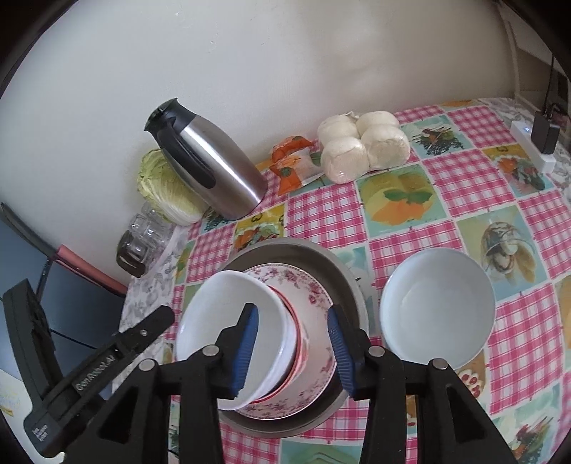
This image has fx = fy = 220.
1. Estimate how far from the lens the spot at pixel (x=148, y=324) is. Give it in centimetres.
roughly 13.5 cm
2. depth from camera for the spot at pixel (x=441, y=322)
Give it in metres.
roughly 0.170 m
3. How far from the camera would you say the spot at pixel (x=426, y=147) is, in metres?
roughly 0.297 m
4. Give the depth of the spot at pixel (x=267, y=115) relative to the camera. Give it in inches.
roughly 17.3 in
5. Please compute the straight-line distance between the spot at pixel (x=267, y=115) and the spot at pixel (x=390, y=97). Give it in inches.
roughly 11.6 in
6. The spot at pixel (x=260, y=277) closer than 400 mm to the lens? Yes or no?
yes
